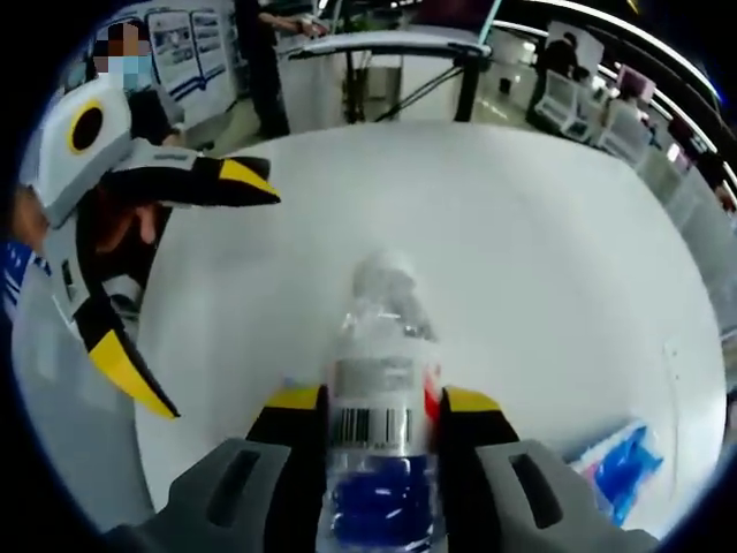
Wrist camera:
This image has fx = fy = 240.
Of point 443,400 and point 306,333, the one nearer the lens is point 443,400.
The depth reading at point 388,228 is 0.202 m.
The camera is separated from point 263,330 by 0.154 m.
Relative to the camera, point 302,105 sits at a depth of 1.224 m.
